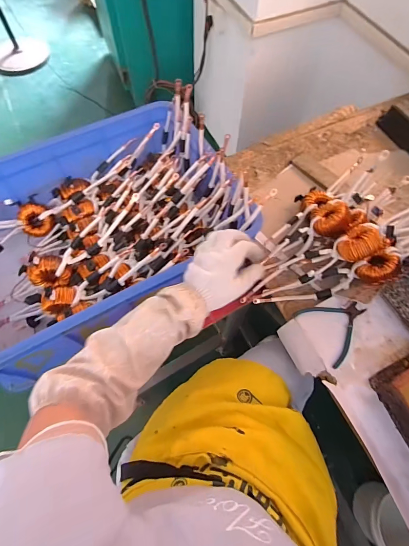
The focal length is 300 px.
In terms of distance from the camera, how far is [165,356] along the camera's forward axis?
41.3 cm

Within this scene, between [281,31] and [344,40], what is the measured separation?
312mm

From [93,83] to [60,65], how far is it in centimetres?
26.0

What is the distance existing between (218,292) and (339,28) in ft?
4.575

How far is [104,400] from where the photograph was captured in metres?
0.348

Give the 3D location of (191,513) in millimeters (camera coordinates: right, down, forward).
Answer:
(-10, 187, 235)

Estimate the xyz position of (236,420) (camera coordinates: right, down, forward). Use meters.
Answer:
(0.054, 0.249, 0.511)

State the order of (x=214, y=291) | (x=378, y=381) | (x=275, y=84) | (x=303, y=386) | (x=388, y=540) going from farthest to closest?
(x=275, y=84) → (x=388, y=540) → (x=303, y=386) → (x=378, y=381) → (x=214, y=291)

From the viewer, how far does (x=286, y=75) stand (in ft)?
4.245

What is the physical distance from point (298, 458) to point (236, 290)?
31.3 cm

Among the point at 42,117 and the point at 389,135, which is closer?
the point at 389,135

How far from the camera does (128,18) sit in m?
1.442

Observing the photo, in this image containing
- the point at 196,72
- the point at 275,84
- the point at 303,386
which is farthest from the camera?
the point at 196,72

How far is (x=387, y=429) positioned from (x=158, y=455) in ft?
1.288

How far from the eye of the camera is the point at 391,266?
1.899 ft

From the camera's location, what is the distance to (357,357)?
585mm

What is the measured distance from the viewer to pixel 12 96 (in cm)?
197.0

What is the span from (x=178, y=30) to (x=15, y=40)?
121.3 cm

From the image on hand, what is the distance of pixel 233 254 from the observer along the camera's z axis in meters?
0.438

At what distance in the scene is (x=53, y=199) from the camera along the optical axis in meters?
0.729

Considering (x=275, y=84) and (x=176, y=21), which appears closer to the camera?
(x=275, y=84)

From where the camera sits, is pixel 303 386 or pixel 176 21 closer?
pixel 303 386

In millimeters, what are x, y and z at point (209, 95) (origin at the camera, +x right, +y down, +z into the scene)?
(23, -890, 1523)
